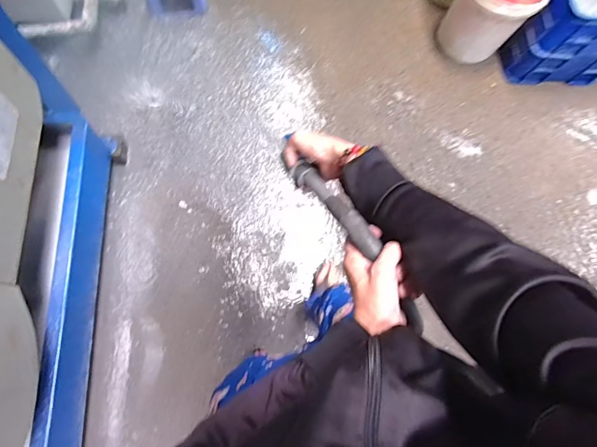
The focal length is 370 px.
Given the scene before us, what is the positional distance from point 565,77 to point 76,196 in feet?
6.678

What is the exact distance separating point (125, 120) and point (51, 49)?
478mm

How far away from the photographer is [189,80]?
5.100ft

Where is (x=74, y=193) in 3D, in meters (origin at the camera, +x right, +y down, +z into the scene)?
(-0.707, -0.094, 1.087)

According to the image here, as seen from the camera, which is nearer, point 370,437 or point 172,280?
point 370,437

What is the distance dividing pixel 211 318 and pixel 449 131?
4.078 ft

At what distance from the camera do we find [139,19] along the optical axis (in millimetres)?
1592

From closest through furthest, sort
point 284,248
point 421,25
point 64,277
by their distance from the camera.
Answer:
point 64,277
point 284,248
point 421,25

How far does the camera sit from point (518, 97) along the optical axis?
5.658 ft

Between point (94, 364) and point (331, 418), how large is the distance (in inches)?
48.25

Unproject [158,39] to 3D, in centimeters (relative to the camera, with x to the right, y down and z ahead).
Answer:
(-63.4, -82.9, 157.3)

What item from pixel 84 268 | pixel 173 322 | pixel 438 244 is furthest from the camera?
pixel 173 322

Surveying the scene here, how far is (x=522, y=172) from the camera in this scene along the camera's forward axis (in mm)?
1608

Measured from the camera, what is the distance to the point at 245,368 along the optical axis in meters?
0.555

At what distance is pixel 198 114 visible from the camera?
1517 millimetres

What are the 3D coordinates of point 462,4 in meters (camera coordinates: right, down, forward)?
(0.644, -0.877, 1.528)

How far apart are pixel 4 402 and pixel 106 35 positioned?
156.7 centimetres

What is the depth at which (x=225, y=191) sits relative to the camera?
4.762 ft

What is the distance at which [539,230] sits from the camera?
158.1 cm

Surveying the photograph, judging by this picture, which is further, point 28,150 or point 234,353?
point 234,353

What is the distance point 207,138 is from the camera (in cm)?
149.8

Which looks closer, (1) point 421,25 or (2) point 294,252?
(2) point 294,252

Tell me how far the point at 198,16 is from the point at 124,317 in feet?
4.402
